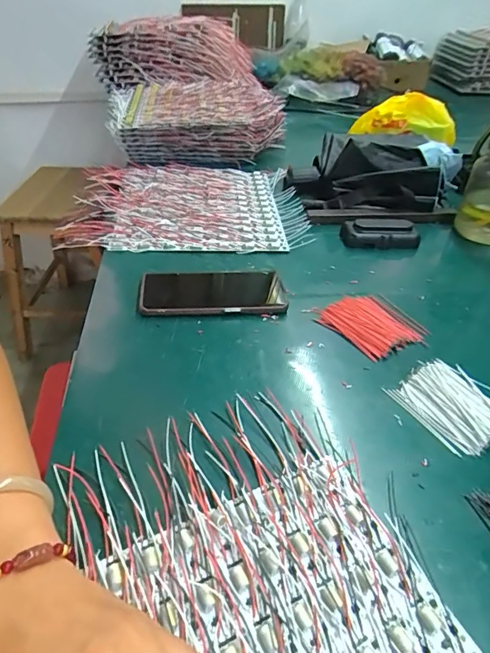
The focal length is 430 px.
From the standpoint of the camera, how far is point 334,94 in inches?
42.33

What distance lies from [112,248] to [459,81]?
3.361 feet

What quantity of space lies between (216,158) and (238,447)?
641 millimetres

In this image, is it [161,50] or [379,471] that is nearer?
[379,471]

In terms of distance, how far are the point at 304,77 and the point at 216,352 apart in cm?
96.1

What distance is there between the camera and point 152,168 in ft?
2.538

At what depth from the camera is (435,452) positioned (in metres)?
0.349

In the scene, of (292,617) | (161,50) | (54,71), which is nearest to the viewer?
(292,617)

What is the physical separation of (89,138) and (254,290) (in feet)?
3.340

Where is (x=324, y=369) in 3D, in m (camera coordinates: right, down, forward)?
(0.078, 0.042, 0.421)

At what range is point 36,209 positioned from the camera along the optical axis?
112.7cm

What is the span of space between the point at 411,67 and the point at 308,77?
265mm

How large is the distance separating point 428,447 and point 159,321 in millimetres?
285

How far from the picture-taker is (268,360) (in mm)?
428

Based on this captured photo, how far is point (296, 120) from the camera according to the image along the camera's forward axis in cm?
112.7

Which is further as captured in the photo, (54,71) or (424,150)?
(54,71)

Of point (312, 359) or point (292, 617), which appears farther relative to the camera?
point (312, 359)

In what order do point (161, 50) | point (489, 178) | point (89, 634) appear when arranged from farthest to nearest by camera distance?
point (161, 50) > point (489, 178) > point (89, 634)

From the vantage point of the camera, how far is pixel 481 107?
1134 mm

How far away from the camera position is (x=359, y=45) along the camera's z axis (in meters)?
1.132

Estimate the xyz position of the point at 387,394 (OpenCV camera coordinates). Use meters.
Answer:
(0.131, 0.062, 0.395)

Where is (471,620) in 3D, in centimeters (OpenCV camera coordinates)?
(13.7, 17.8, 26.0)

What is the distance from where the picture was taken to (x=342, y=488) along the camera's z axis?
31.3 centimetres
